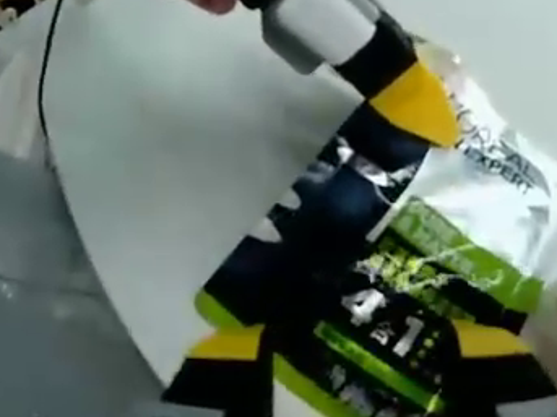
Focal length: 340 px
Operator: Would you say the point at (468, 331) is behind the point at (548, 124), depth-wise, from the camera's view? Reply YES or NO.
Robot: NO
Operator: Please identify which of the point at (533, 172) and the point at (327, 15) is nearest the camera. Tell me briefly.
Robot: The point at (327, 15) is nearer.
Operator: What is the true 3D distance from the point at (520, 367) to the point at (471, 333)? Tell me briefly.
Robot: About 22 mm, straight-line.
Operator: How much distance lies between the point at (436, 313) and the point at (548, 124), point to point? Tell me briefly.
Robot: roughly 135 mm
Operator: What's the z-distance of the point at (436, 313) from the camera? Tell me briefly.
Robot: It's about 120 mm away.
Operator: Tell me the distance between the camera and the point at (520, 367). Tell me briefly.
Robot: That's 57 mm.
